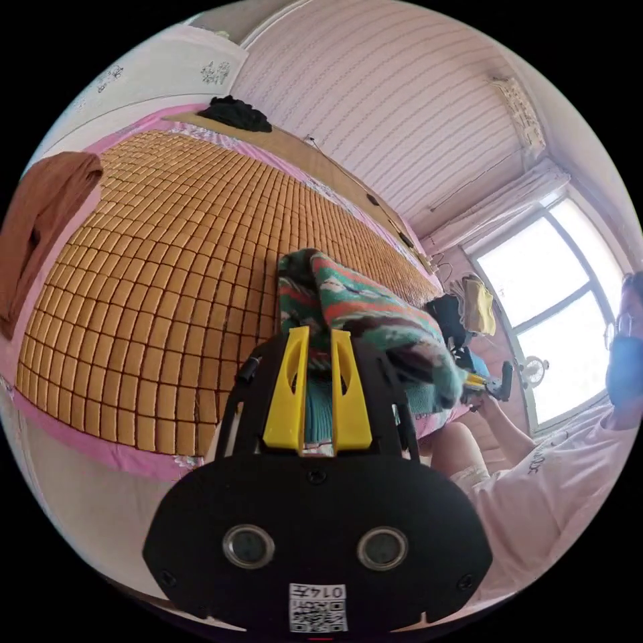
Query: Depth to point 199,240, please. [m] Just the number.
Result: 0.246
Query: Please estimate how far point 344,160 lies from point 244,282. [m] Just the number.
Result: 1.746
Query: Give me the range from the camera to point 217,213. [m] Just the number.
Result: 0.290
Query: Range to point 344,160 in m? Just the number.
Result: 1.256
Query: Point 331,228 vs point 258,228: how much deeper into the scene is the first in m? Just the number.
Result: 0.207
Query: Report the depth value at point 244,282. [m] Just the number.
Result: 0.270
